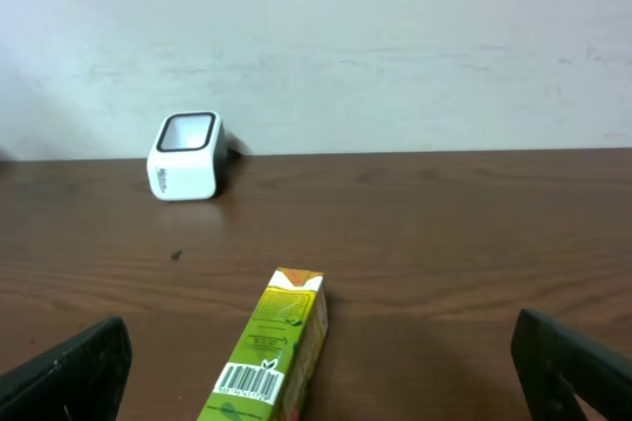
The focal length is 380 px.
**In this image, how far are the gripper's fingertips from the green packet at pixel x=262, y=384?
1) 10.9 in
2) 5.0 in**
2)

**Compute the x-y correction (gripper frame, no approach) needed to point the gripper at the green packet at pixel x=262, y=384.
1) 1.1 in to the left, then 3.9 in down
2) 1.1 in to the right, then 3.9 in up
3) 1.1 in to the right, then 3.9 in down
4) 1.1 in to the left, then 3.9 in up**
1)

